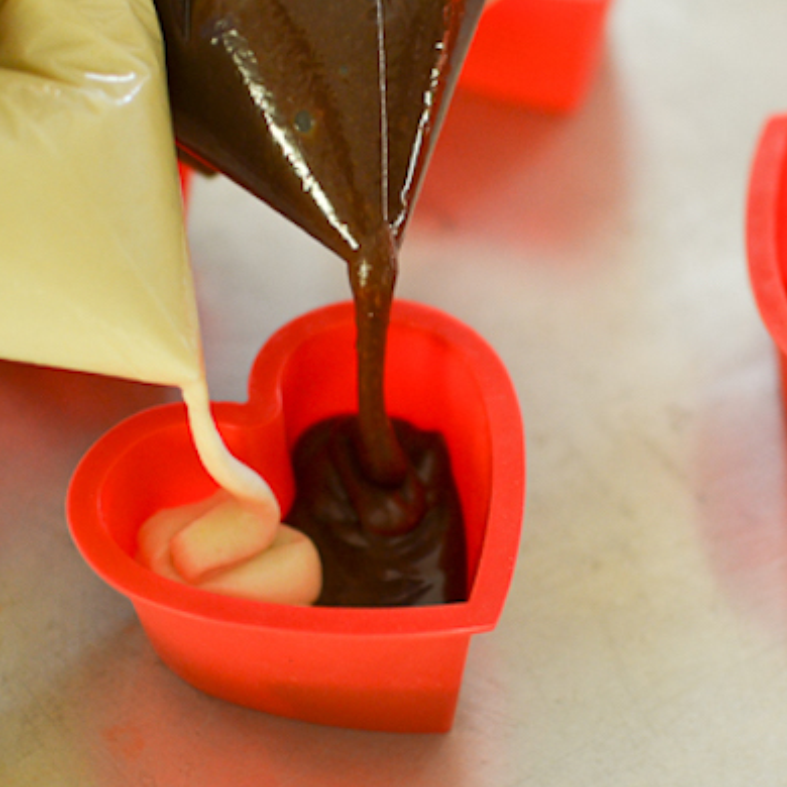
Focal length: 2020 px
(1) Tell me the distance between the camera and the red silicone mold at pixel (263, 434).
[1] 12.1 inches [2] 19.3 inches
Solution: [1]
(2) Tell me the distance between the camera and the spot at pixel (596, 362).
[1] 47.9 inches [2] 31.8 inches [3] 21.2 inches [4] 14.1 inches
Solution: [4]
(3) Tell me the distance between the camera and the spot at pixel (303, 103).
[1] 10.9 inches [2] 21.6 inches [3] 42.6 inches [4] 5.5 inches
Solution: [1]
